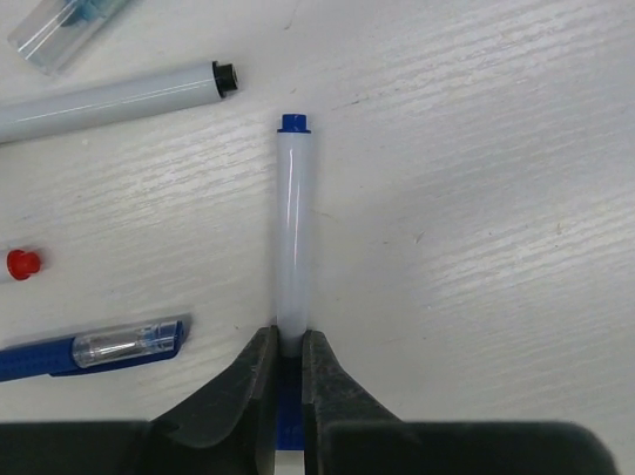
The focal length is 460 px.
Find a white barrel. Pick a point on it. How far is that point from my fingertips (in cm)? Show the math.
Where the fingertips would meet: at (292, 338), depth ~ 14.9 cm
White barrel: at (181, 88), depth ~ 12.7 cm
Ahead = object depth - fingertip depth = 12.7 - 14.9 = -2.2 cm
Right of the fingertips ~ -3.0 cm
Down from the fingertips ~ -7.2 cm
Distance = sqrt(ahead**2 + right**2 + down**2) = sqrt((-2.2)**2 + (-3.0)**2 + (-7.2)**2) = 8.1 cm
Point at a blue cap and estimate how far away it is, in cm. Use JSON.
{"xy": [292, 122], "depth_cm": 12.9}
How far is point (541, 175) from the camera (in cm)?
13.4
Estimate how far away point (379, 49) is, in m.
0.126
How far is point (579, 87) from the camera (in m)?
0.127
